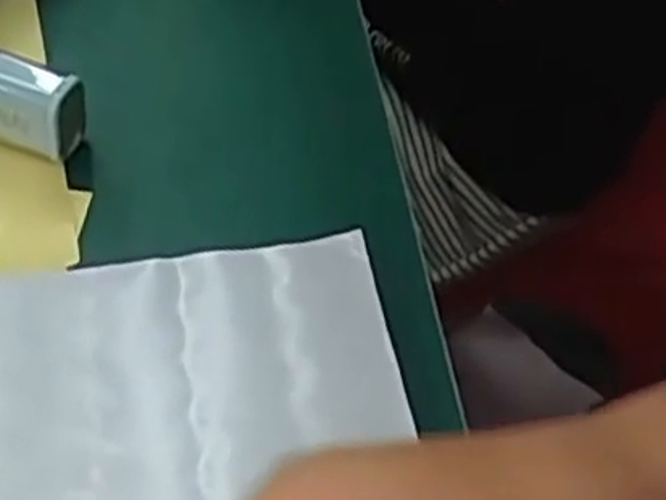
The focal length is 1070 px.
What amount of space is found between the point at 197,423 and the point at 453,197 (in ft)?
1.484

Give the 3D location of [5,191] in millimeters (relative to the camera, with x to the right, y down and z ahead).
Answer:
(-152, -27, 488)

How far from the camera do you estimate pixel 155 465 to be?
15.07 inches

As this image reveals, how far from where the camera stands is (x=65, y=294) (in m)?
0.428

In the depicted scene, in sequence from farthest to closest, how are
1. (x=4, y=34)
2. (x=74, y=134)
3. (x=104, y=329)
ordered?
(x=4, y=34) > (x=74, y=134) > (x=104, y=329)

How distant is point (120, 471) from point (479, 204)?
47.9cm

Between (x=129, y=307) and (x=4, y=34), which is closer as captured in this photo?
(x=129, y=307)

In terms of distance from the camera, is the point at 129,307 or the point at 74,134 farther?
the point at 74,134

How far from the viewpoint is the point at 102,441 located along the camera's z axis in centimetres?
38.9

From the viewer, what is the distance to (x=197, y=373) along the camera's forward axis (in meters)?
0.405

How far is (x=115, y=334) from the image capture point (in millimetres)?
417

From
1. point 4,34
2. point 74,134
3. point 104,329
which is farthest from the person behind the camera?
point 4,34

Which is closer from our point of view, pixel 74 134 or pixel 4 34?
pixel 74 134

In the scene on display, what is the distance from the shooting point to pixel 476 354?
129.1 centimetres

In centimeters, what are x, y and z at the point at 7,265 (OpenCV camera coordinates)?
(-14.5, 0.7, 46.8)

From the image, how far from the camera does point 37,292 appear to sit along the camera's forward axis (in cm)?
42.8

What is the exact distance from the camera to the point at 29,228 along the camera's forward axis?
0.475 metres

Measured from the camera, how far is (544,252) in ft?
2.891

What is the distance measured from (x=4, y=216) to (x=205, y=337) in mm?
130

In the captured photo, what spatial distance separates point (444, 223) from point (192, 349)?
1.426ft

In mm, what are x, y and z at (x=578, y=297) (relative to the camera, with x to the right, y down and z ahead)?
(215, 42, 954)

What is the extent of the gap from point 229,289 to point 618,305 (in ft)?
2.061

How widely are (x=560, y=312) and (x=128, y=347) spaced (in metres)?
0.624
